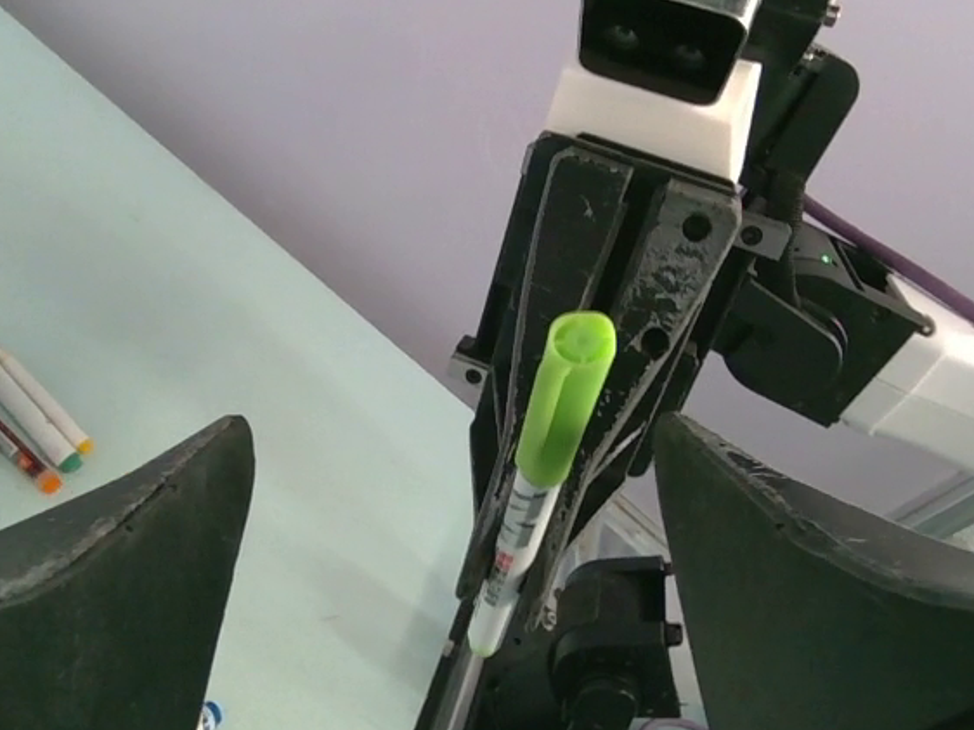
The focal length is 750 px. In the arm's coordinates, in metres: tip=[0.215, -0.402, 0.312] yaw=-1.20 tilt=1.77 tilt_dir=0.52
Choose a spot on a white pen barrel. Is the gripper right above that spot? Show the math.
White pen barrel: pixel (529, 503)
Going straight down, the gripper lands at: (454, 429)
Offset right in the image: about 0.026 m
Offset up in the image: about 0.001 m
Image right, in the arm's axes = (cos(yaw), sin(yaw)) = (cos(-1.20), sin(-1.20)) = (0.362, -0.932)
Image up, in the arm's axes = (-sin(yaw), cos(yaw)) = (0.932, 0.362)
Move = offset right * image right + offset up * image up = 0.026 * (0.362, -0.932) + 0.001 * (0.932, 0.362) = (0.010, -0.024) m
Target = tip + move = (0.215, -0.402) + (0.010, -0.024) = (0.225, -0.426) m
Distance to move = sqrt(0.010^2 + (-0.024)^2) = 0.026 m
Lined up (within 0.02 m)? 0.026 >= 0.02, so no
